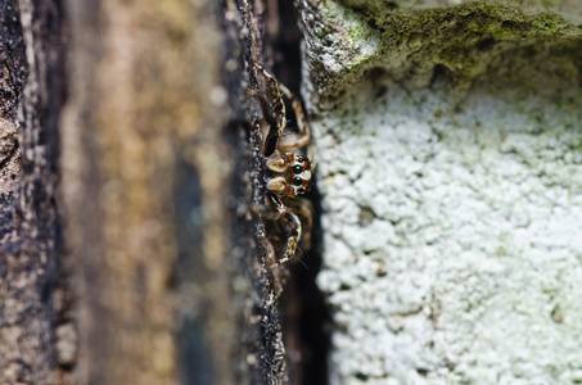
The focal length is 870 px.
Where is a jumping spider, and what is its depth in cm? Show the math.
Pixel: (284, 166)
Endpoints: (261, 66), (294, 256)
Apparent span = √((294 - 261)² + (256 - 66)²) = 193 px
Real span ≈ 1.1 cm
Distance from the camera = focal length · real span / apparent span = 870 · 1.1 / 193 = 5.0 cm
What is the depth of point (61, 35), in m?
0.04
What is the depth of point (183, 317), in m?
0.04
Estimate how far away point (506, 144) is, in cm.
4.8
